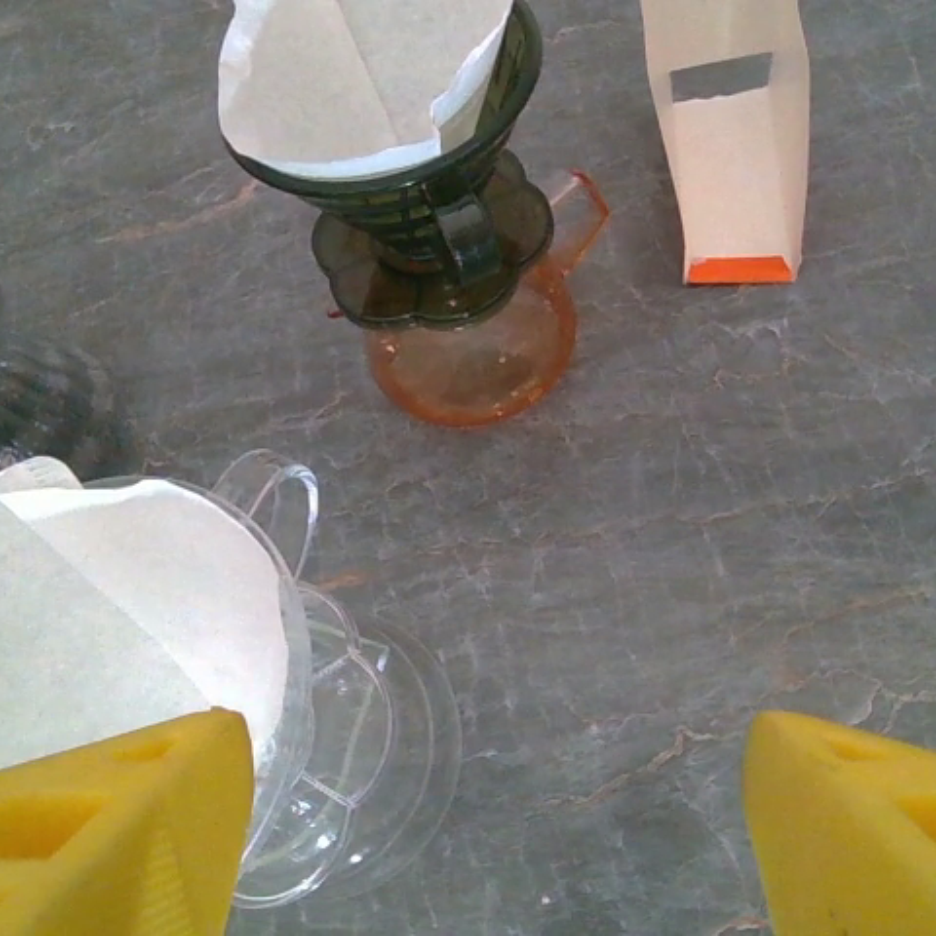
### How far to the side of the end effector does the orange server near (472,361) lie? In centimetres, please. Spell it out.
One centimetre left.

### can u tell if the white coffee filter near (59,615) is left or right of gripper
Left.

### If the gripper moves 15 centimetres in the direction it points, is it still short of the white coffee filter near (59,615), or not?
Nope.

